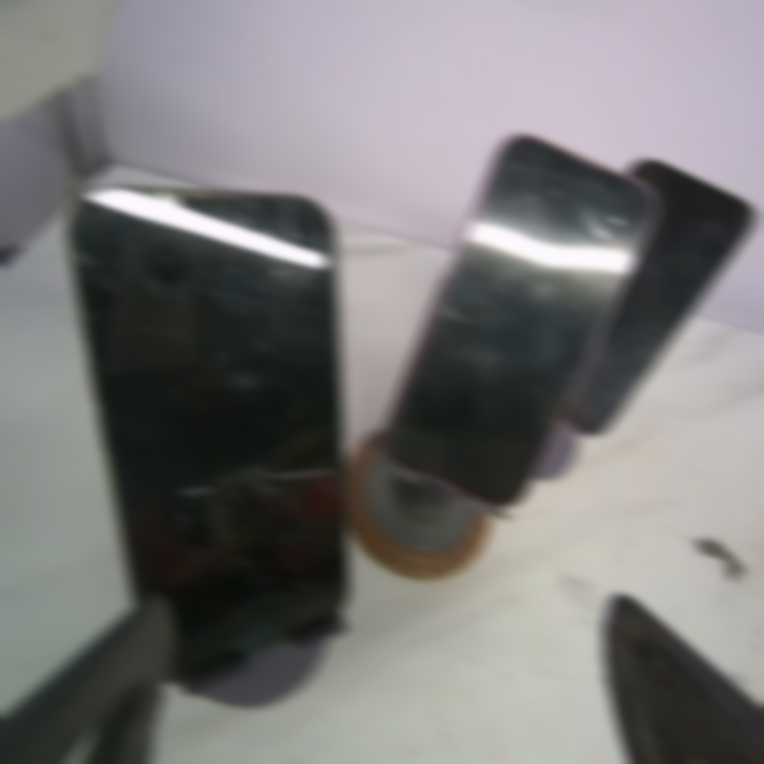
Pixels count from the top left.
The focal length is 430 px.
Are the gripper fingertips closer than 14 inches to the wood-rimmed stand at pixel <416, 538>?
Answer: Yes
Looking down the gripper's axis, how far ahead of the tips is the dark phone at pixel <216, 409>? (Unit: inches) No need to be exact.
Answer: 2 inches
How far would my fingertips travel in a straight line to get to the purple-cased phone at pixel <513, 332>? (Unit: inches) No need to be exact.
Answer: 5 inches
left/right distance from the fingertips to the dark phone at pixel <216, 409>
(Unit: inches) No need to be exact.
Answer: Left: 2 inches
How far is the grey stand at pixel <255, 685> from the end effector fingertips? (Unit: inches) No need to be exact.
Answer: 6 inches
